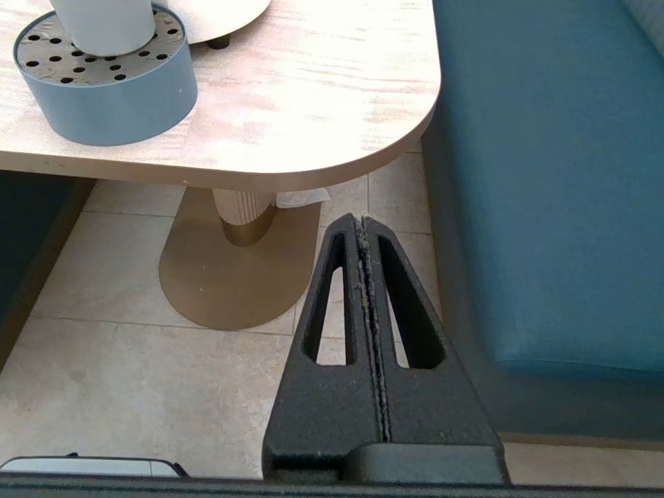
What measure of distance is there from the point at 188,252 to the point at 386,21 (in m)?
0.830

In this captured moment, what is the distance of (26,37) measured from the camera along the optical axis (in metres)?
0.314

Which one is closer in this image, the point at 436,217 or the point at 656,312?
the point at 656,312

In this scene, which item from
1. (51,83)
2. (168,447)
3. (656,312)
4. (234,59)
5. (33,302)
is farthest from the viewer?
(33,302)

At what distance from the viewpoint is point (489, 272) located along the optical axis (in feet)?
2.144

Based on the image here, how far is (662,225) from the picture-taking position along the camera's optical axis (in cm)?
70.2

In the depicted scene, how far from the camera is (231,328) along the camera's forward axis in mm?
1007

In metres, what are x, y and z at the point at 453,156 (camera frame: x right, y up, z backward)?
(0.223, 0.171, -0.830)

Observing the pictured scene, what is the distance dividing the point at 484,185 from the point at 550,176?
118 mm

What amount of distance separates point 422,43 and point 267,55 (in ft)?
0.482

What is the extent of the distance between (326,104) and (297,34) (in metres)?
0.111

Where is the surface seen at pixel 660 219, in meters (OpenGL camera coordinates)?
(0.516, 0.046, -0.709)

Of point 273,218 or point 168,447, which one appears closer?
point 168,447

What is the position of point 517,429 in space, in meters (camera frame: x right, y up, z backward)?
(0.331, -0.325, -0.802)

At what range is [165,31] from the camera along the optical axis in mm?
330

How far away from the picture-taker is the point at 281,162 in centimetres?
31.9

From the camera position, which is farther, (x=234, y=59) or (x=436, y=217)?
(x=436, y=217)

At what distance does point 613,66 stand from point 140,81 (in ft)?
3.358

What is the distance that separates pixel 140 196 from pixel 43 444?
0.658m

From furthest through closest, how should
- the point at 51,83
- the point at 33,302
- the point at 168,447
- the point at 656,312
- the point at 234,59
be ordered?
1. the point at 33,302
2. the point at 168,447
3. the point at 656,312
4. the point at 234,59
5. the point at 51,83

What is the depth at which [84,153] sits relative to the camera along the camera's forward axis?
0.308 metres

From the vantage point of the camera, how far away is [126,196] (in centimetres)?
122.5

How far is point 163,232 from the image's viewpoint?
3.799 feet
